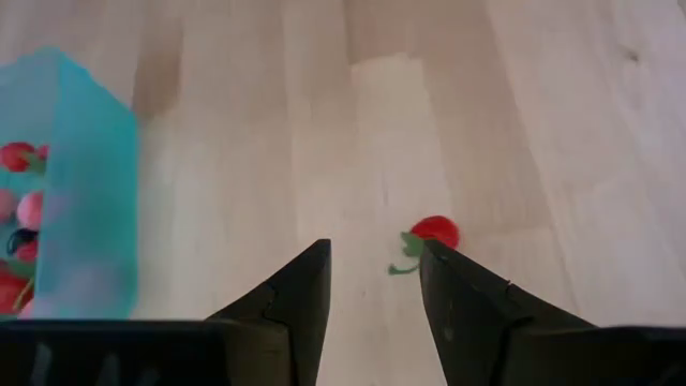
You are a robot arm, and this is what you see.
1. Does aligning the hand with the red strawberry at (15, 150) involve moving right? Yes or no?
no
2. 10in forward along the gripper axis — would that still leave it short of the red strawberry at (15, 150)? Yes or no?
no
